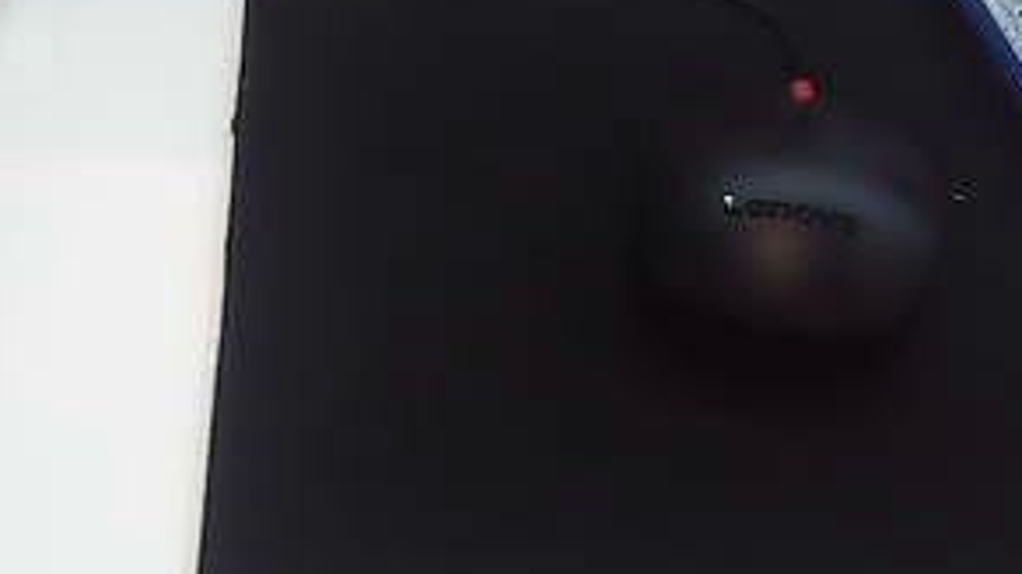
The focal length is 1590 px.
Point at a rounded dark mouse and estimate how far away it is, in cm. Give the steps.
Position in the image: (789, 222)
Edge pixels: (642, 215), (936, 215)
Apparent span = 936 - 642 = 294 px
True span ≈ 5.8 cm
Distance from the camera = focal length × true span / apparent span = 1590 × 5.8 / 294 = 31.4 cm
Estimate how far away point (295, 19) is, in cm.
43.6
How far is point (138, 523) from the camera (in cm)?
28.4
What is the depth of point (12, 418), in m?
0.31
